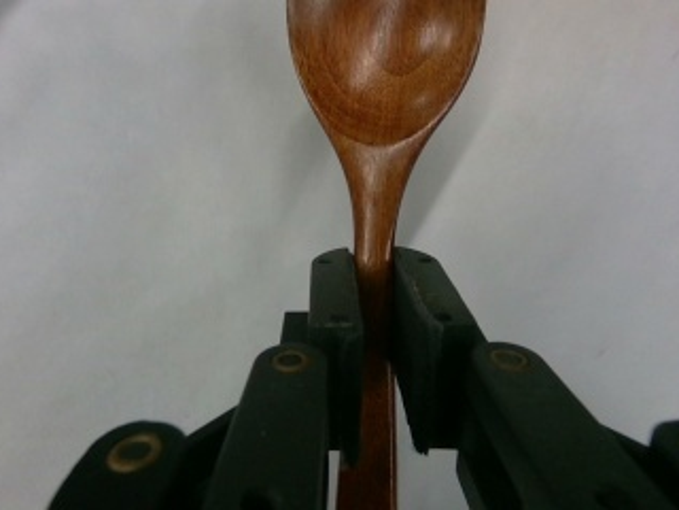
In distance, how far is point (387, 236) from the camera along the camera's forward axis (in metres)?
0.089

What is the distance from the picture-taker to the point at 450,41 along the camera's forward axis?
0.079 meters

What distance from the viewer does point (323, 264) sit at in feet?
0.307

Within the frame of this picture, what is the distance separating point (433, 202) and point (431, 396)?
78 mm

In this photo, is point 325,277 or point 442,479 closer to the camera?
point 325,277

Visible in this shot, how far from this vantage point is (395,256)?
9.3 cm

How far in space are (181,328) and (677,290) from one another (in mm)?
150

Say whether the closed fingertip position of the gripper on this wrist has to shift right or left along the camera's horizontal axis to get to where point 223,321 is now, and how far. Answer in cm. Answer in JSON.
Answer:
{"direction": "left", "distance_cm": 4.1}

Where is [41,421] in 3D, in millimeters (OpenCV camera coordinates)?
(-82, 46, 125)

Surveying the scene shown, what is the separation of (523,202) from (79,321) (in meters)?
0.134

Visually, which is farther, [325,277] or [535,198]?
[535,198]

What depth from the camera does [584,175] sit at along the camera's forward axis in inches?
5.61

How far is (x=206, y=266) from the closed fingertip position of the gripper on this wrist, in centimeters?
5.0

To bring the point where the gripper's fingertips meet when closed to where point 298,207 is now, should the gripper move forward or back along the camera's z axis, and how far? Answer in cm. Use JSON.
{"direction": "forward", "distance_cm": 2.2}

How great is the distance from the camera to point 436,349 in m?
0.070

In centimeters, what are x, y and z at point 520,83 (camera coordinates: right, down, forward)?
(5.6, -5.3, 14.3)

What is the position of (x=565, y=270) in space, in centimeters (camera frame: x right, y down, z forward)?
(6.8, 0.5, 14.0)

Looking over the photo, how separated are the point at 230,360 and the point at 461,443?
0.077m

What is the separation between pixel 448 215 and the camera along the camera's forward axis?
0.138 metres

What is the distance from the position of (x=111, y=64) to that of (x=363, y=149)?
0.095m

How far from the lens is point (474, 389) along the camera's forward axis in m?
0.065

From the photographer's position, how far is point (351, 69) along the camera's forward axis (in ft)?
0.276

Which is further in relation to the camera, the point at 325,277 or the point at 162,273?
the point at 162,273

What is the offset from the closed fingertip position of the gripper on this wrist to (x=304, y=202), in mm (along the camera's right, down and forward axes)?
(-18, -23, 22)

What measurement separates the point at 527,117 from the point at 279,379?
0.392 ft
